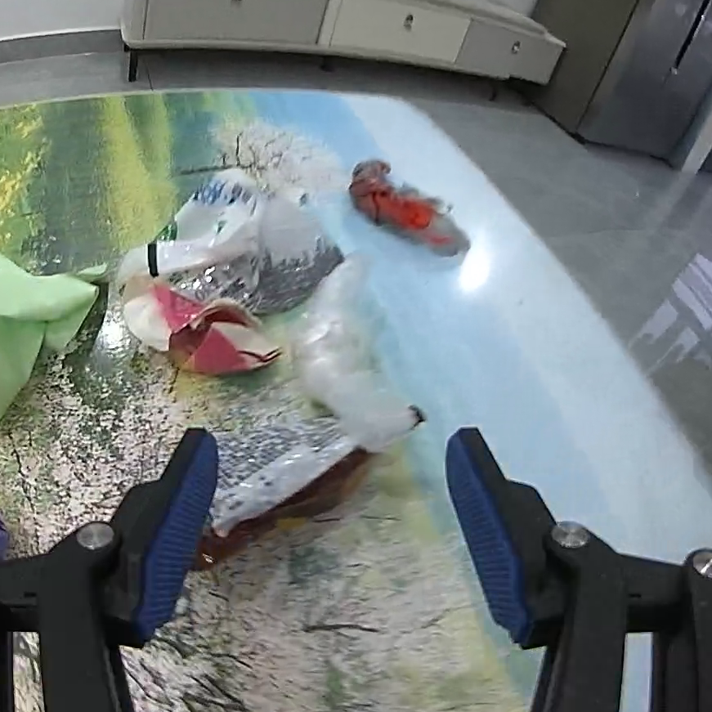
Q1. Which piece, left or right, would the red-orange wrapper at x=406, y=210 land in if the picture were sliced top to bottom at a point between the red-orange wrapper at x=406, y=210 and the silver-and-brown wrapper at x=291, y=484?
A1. Right.

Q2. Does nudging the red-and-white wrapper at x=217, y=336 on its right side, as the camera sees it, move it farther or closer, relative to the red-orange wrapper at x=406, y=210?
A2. Farther.

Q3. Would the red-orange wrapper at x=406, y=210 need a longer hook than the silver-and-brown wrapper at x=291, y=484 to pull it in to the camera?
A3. Yes.

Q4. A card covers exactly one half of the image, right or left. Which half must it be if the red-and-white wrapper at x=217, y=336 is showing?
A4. Right.

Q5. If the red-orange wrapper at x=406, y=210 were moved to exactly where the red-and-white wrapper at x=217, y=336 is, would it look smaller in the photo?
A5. No.

